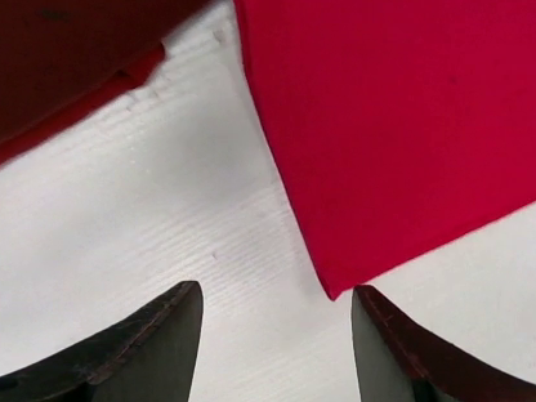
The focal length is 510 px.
[request] Distance-wise, which is closer to the fingertips: the red cloth seen at column 447, row 68 or the maroon cloth seen at column 23, row 22?
[reply] the maroon cloth
